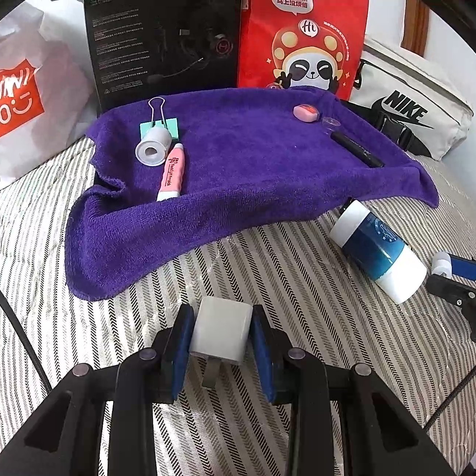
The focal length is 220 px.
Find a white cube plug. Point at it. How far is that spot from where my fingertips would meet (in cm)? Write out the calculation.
Where the fingertips would meet: pixel (220, 312), depth ≈ 13.1 cm
White cube plug: pixel (223, 330), depth ≈ 9.9 cm
Ahead = object depth − fingertip depth = 9.9 − 13.1 = -3.2 cm
Right of the fingertips ≈ 0.1 cm
Down from the fingertips ≈ 0.0 cm
Distance = √(ahead² + right² + down²) = √((-3.2)² + 0.1² + 0.0²) = 3.2 cm
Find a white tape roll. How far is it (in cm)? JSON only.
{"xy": [153, 148], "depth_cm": 18.1}
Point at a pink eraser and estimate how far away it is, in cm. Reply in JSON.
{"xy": [305, 112], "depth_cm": 24.9}
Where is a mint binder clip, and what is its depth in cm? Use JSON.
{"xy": [160, 123], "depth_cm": 20.6}
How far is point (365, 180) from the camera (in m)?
0.152
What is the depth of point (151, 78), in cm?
23.1
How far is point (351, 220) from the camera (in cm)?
12.9
